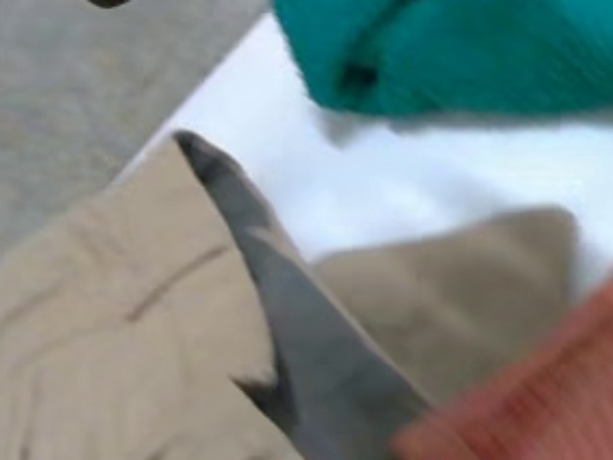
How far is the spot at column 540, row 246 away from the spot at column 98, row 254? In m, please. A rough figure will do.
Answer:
0.20m
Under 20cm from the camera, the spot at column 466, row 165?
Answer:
nope
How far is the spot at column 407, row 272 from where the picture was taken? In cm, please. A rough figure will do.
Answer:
30cm
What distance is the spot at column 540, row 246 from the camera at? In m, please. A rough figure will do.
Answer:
0.26m
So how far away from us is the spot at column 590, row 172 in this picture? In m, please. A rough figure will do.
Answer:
0.28m
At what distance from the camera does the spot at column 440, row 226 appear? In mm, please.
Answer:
320mm
